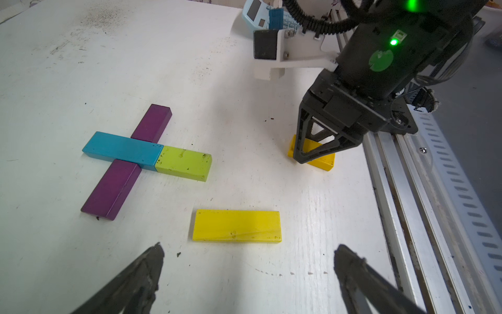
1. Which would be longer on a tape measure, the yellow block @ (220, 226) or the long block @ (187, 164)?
yellow block
